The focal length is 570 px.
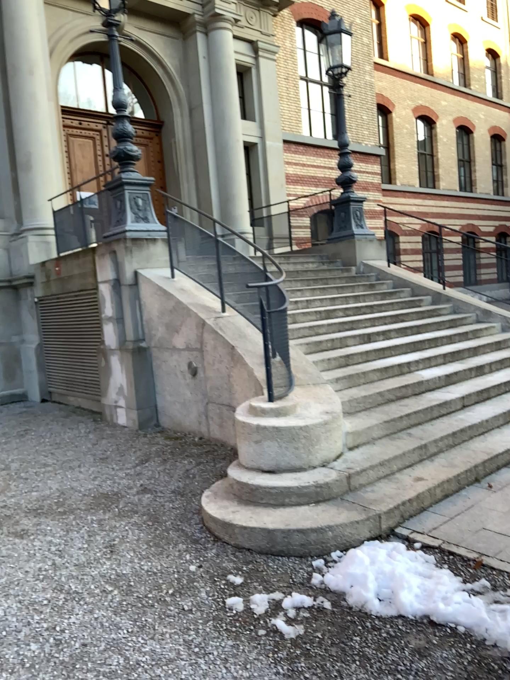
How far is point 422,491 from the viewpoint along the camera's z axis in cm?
388

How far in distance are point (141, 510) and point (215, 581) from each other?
3.84 ft

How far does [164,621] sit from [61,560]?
38.4 inches

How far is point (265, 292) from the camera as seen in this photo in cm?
424

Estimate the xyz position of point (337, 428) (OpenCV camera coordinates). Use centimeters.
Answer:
(63, 72, 430)

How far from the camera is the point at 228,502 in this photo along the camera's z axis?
382 cm

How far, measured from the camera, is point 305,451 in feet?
13.2

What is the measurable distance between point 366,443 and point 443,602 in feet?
5.55

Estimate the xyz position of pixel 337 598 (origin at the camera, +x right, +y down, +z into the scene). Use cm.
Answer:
(43, 135, 289)

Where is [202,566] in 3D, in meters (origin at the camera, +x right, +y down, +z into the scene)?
(-0.30, 1.36, 3.30)

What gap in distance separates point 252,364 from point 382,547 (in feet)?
6.73

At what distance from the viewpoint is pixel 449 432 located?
4.72 metres

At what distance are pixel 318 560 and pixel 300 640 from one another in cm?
69

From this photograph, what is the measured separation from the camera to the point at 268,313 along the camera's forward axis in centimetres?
423

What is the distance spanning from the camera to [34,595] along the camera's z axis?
3.08 metres

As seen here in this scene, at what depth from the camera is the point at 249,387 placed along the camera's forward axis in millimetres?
4926

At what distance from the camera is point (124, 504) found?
13.9ft
